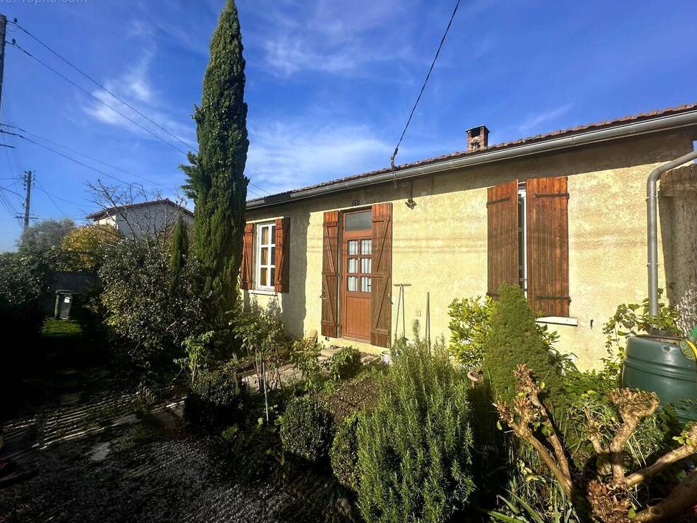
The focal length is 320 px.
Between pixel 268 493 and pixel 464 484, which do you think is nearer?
pixel 464 484

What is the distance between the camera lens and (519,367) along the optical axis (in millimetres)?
2624

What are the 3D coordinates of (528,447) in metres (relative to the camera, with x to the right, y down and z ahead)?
(1.40, 1.45, 2.51)

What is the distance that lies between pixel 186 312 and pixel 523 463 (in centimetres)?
559

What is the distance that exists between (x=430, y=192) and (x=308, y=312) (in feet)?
12.1

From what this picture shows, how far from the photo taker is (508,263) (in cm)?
422

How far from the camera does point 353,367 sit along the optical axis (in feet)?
16.4

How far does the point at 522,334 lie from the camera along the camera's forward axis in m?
2.97

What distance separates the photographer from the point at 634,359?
9.71 feet

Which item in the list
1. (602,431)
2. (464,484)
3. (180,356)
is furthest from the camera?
(180,356)

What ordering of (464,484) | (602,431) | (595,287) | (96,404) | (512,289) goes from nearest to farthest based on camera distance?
1. (464,484)
2. (602,431)
3. (512,289)
4. (595,287)
5. (96,404)

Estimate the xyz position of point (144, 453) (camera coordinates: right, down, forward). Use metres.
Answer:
(-2.29, 2.15, 3.52)

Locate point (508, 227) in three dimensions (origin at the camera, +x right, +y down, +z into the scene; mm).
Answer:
(2129, -449, 4269)

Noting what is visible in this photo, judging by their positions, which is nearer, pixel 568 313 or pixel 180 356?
pixel 568 313

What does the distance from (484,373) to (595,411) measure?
0.89 metres

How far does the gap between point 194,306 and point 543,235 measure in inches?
233

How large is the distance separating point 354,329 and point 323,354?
82 cm

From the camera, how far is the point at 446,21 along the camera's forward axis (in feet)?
14.4

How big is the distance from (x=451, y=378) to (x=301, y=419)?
1.49 metres

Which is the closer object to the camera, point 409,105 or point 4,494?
point 4,494

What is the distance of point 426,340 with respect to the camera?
14.0 ft

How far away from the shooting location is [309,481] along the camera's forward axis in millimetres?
2918

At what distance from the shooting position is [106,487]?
9.70 ft
